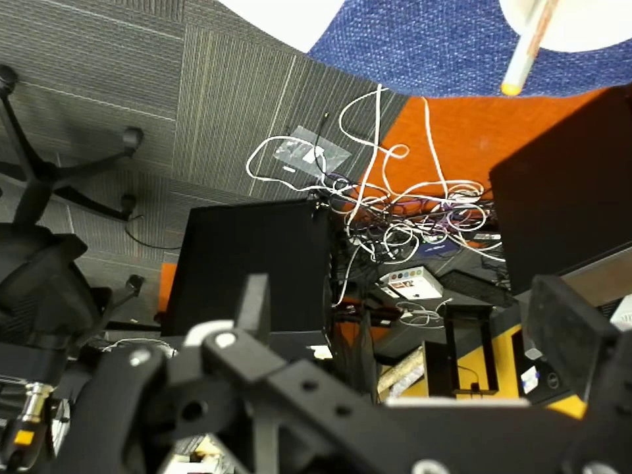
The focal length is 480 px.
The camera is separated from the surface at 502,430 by 9 centimeters.
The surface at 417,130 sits 145 centimeters from the camera.
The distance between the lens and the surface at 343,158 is 155 centimeters.
